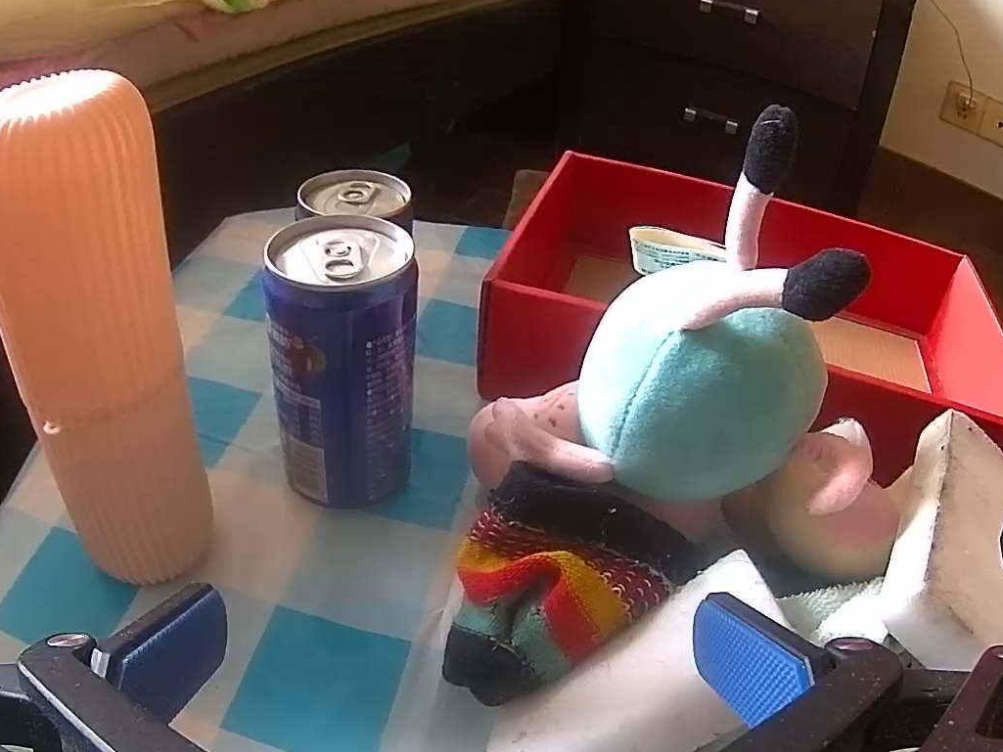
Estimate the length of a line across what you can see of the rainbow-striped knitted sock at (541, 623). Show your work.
True span ≈ 7.8 cm
Opposite edges: (494, 704), (616, 497)
Span in pixels = √((616 − 494)² + (704 − 497)²) = 240 px
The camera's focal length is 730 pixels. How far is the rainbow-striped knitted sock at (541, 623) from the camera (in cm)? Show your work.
Distance from the camera = focal length × true span ÷ span in pixels = 730 × 7.8 ÷ 240 = 23.7 cm
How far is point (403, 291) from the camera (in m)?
0.25
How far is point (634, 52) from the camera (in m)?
1.04
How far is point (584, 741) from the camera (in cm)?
18.0
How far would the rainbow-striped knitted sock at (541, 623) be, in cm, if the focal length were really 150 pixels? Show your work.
Distance from the camera = focal length × true span ÷ span in pixels = 150 × 7.8 ÷ 240 = 4.9 cm
